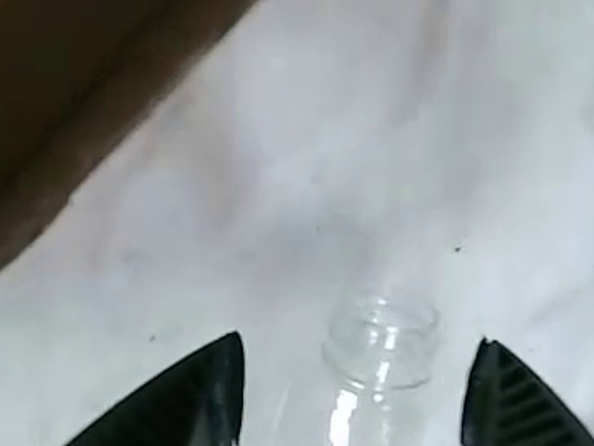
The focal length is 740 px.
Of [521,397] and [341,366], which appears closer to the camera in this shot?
[521,397]

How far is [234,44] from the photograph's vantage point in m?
0.13

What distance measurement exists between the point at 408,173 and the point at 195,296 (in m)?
0.05

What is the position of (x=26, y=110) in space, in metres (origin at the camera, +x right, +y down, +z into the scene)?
(-0.051, -0.021, 0.141)

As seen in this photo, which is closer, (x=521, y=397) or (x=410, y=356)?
(x=521, y=397)

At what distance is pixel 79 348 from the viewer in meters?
0.16

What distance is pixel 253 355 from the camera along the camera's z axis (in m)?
0.16

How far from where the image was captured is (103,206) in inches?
5.75

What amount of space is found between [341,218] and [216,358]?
0.04 meters

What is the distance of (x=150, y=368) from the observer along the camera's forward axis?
162 millimetres

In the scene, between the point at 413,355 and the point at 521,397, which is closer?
the point at 521,397

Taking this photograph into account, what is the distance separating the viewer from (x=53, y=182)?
0.472 feet

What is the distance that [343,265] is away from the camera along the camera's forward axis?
15.0 cm

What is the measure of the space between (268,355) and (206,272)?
0.078 feet

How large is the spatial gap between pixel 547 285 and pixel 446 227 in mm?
24

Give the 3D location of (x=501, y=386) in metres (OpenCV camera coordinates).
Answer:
(0.033, 0.026, 0.117)

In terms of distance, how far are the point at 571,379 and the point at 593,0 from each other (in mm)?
77

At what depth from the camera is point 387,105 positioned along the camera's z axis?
0.448 ft

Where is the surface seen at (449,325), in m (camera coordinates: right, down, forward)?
(0.032, 0.022, 0.155)

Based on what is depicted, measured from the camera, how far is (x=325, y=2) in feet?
0.43
